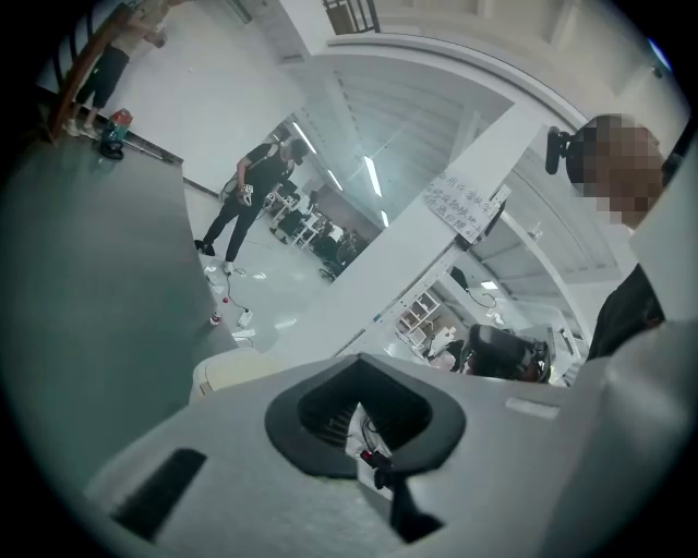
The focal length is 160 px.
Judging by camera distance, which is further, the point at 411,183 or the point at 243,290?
the point at 411,183

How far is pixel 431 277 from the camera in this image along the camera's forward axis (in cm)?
65.1

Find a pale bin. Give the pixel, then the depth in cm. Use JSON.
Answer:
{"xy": [232, 372], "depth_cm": 43.3}

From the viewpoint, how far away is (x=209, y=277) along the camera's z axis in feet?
4.604

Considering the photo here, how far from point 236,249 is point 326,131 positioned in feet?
12.744

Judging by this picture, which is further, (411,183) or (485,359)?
(411,183)

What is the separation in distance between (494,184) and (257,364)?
1207mm

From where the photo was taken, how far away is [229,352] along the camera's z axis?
0.474 metres

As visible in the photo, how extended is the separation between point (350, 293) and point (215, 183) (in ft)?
13.008

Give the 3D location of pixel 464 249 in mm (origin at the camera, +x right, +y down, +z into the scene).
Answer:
(470, -118, 610)

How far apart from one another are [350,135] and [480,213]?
365.8cm

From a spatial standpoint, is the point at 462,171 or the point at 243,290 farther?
the point at 243,290

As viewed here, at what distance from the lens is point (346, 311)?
64.3 centimetres

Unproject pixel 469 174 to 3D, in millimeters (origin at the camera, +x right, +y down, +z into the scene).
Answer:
(499, -436, 545)

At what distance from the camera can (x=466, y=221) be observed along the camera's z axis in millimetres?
541

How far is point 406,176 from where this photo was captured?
9.053ft

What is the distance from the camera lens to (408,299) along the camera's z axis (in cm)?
66.9

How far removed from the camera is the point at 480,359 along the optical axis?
5.81 inches
